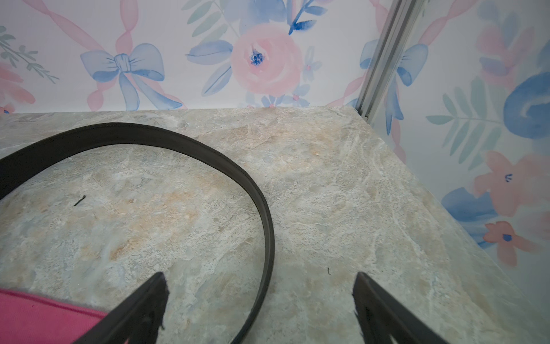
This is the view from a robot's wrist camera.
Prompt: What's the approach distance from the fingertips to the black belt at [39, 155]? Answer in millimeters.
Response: That'd be 181 millimeters.

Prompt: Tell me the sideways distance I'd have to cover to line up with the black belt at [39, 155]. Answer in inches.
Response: Best guess: 12.2 inches left.

